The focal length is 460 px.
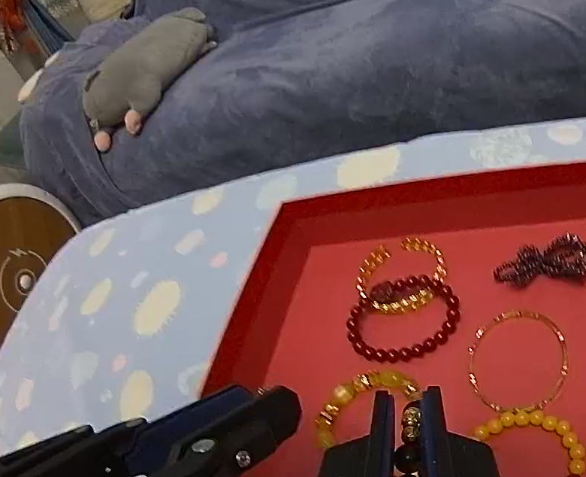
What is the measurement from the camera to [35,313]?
0.597 meters

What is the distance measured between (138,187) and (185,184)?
15.5 centimetres

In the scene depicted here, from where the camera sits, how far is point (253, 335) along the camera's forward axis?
29.5 centimetres

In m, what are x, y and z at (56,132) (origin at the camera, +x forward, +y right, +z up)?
(1.161, -0.672, 0.303)

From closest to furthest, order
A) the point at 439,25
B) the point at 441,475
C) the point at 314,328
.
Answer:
the point at 441,475 → the point at 314,328 → the point at 439,25

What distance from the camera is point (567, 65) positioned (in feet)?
2.049

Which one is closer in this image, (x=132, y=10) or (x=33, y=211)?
(x=33, y=211)

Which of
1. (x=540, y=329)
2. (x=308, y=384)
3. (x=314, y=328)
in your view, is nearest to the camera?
(x=540, y=329)

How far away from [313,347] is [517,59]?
24.41 inches

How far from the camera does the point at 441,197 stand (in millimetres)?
287

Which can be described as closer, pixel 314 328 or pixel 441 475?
pixel 441 475

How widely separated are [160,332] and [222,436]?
0.937 feet

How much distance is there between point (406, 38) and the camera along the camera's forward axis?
75.0 centimetres

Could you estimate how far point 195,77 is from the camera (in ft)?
3.616

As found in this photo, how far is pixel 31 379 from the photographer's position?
0.482m

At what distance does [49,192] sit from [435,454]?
54.29 inches

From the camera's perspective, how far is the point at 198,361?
34.7 cm

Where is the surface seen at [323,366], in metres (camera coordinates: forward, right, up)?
(0.282, 0.018, -0.079)

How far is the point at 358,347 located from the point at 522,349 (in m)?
0.097

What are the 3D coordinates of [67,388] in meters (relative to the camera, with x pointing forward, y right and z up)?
(0.422, -0.239, -0.141)

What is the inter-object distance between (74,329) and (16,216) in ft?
2.650

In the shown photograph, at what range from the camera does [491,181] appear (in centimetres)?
26.4

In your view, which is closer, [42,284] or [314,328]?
[314,328]
